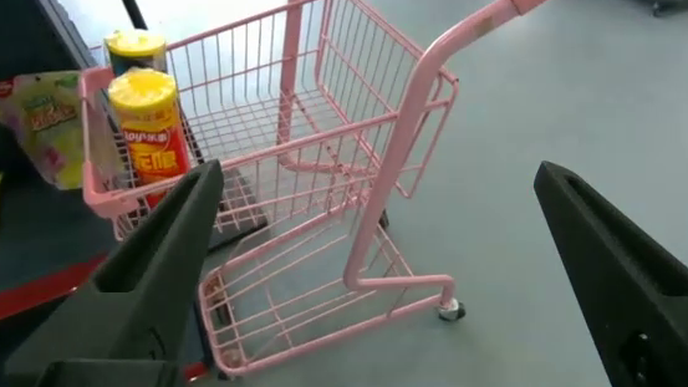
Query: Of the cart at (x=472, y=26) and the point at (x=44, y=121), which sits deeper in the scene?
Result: The point at (x=44, y=121) is further.
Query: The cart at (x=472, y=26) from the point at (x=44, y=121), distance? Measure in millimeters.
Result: Best guess: 697 mm.
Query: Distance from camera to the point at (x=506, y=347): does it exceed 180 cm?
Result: No.
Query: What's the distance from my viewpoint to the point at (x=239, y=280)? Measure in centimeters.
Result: I'd say 114.1 cm.
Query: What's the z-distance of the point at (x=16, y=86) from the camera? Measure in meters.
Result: 0.673 m from the camera.
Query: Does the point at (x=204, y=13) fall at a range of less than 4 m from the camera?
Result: Yes.
